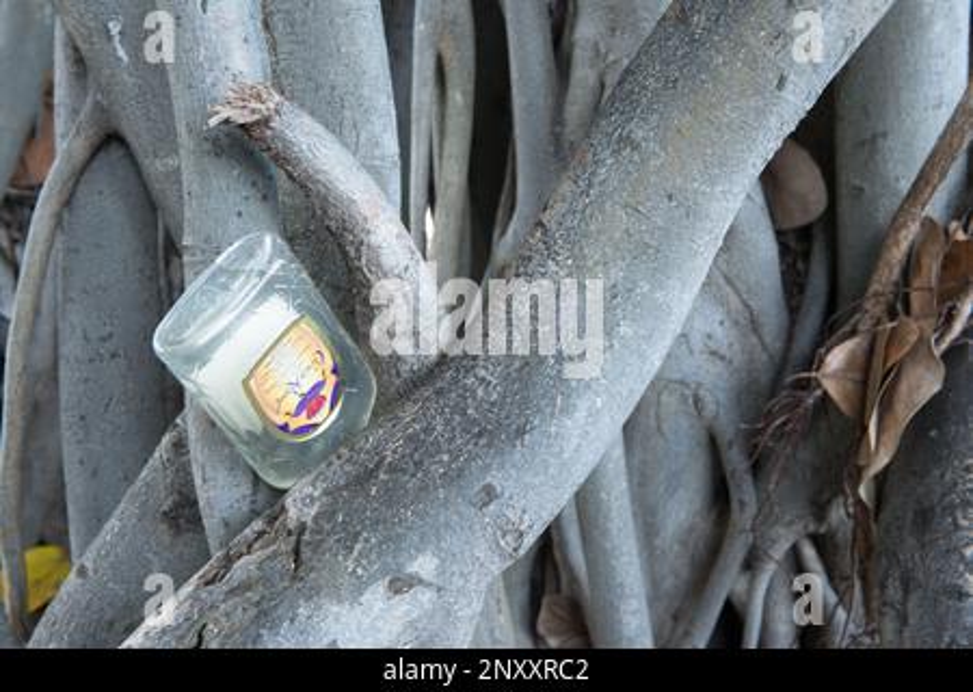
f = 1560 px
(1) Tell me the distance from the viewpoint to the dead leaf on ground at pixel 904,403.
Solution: Roughly 96.0 centimeters
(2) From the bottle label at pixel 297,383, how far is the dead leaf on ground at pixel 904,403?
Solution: Roughly 40.8 centimeters
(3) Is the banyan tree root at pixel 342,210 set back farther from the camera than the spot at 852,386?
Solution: No
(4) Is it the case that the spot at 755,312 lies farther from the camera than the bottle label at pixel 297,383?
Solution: Yes
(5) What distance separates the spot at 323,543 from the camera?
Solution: Roughly 72.3 centimeters
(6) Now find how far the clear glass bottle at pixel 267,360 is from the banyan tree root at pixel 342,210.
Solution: Roughly 8.1 centimeters
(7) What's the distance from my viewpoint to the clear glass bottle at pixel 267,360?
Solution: Roughly 73.8 centimeters
